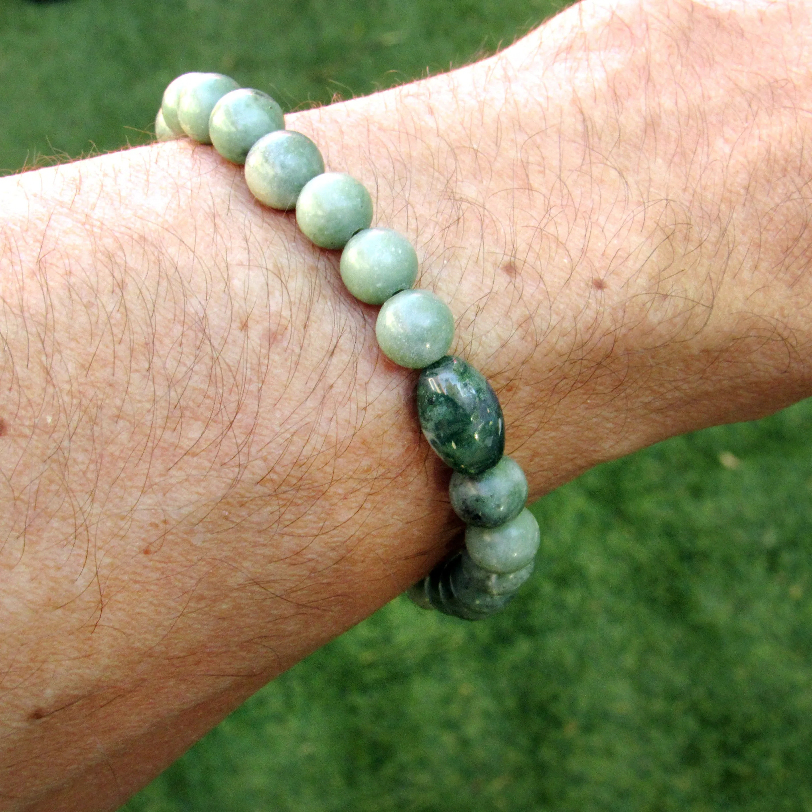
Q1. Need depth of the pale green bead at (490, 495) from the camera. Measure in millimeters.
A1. Depth: 159 millimeters.

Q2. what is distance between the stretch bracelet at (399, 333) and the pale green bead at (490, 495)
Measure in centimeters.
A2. Somewhere around 2.4 centimeters.

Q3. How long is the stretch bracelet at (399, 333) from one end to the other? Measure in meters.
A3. 0.074 meters end to end.

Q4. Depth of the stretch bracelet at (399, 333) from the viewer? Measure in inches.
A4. 6.0 inches, roughly.

